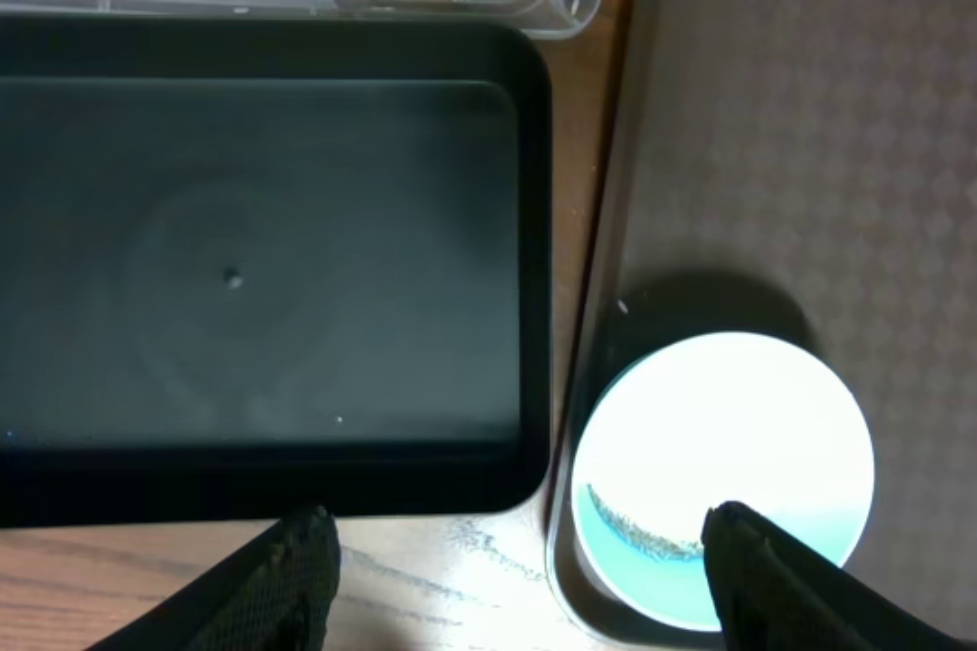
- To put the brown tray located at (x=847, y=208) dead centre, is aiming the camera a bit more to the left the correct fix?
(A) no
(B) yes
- A
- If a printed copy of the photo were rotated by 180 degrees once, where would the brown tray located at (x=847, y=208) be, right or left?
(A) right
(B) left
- B
